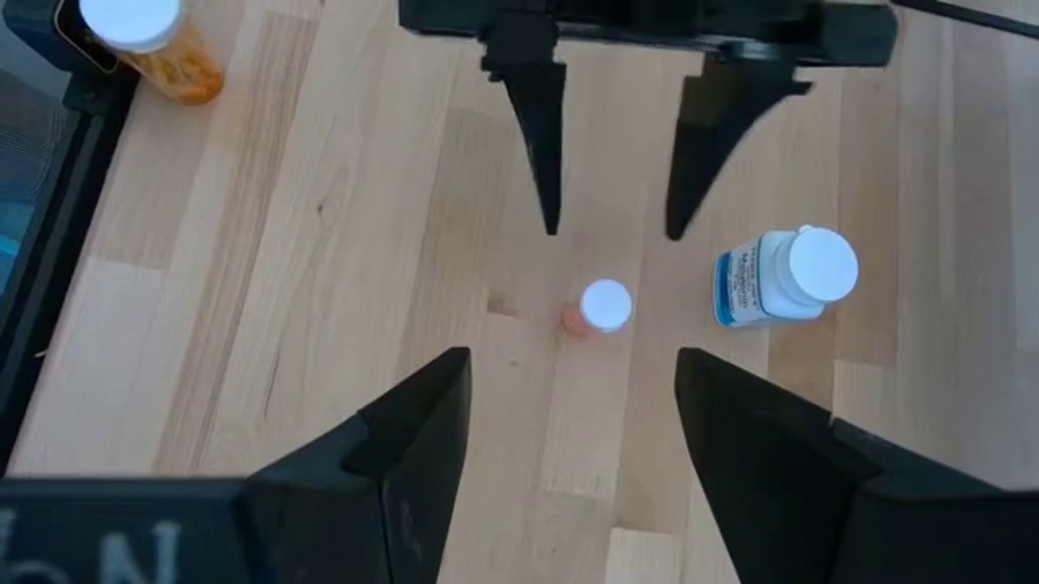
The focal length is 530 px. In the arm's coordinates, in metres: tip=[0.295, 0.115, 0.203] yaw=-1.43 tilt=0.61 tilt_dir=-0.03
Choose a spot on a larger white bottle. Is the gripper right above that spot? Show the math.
Larger white bottle: at (786, 276)
Going straight down, the gripper lands at: (491, 399)
Gap right in the image ≈ 0.146 m
Gap up in the image ≈ 0.061 m
Image right, in the arm's axes = (cos(yaw), sin(yaw)) = (cos(-1.43), sin(-1.43)) = (0.140, -0.990)
Image up, in the arm's axes = (-sin(yaw), cos(yaw)) = (0.990, 0.140)
Move = gap right × image right + gap up × image up = 0.146 × (0.140, -0.990) + 0.061 × (0.990, 0.140) = (0.081, -0.136) m
Goal = tip + move = (0.295, 0.115) + (0.081, -0.136) = (0.376, -0.021) m
Length of the move = √(0.081² + (-0.136)²) = 0.158 m
Lined up (within 0.02 m)? 0.158 ≥ 0.02, so no
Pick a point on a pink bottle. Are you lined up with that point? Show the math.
Pink bottle: at (596, 309)
Going straight down, the gripper lands at: (491, 399)
Gap right in the image ≈ 0.050 m
Gap up in the image ≈ 0.044 m
Image right, in the arm's axes = (cos(yaw), sin(yaw)) = (cos(-1.43), sin(-1.43)) = (0.140, -0.990)
Image up, in the arm's axes = (-sin(yaw), cos(yaw)) = (0.990, 0.140)
Move = gap right × image right + gap up × image up = 0.050 × (0.140, -0.990) + 0.044 × (0.990, 0.140) = (0.051, -0.043) m
Goal = tip + move = (0.295, 0.115) + (0.051, -0.043) = (0.346, 0.072) m
Length of the move = √(0.051² + (-0.043)²) = 0.067 m
Lined up (within 0.02 m)? 0.067 ≥ 0.02, so no
